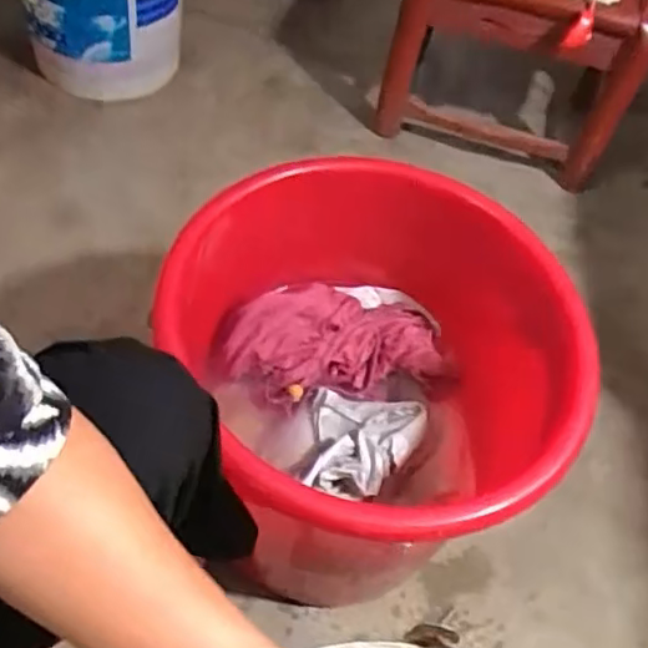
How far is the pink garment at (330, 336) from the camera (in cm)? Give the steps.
Endpoints: (214, 356), (437, 329)
True size ≈ 22.6 cm
Apparent size = sqrt((437 - 214)^2 + (356 - 329)^2) = 225 px
Focal length ≈ 740 px
Depth = focal length * true size / apparent size = 740 * 22.6 / 225 = 74.3 cm
